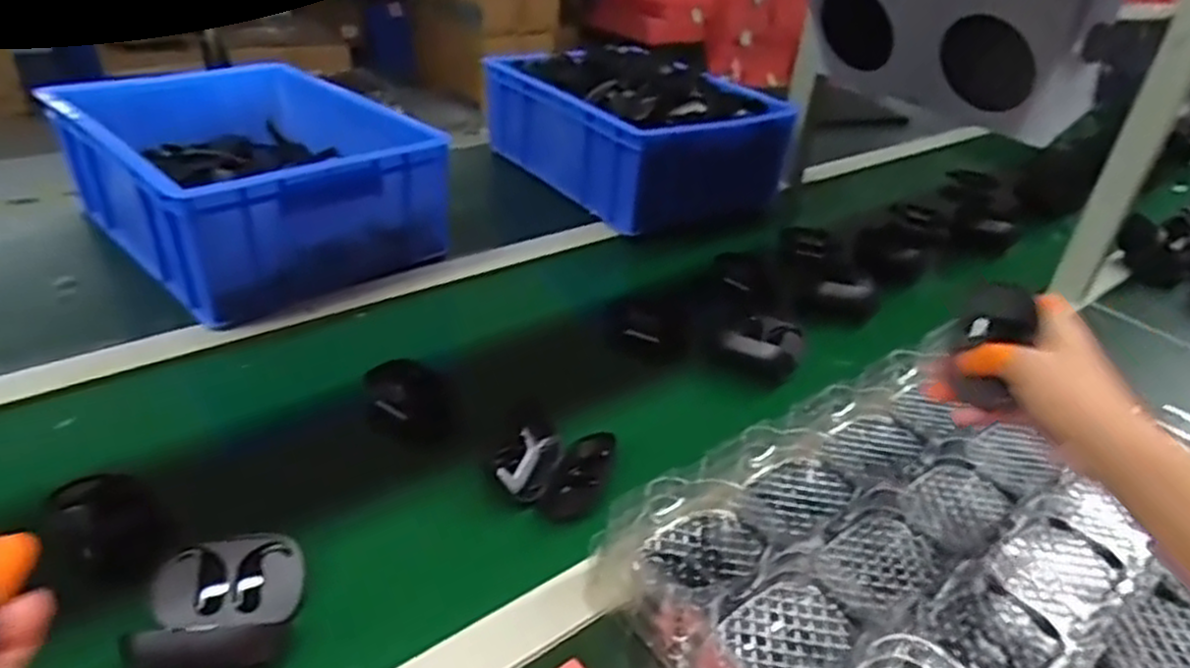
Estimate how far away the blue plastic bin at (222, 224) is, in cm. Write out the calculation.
Endpoints: (81, 204), (448, 166)
True size ≈ 43.9 cm
Apparent size = √((448 - 81)² + (204 - 166)²) = 369 px
Focal length ≈ 750 px
Depth = focal length × true size / apparent size = 750 × 43.9 / 369 = 89.2 cm
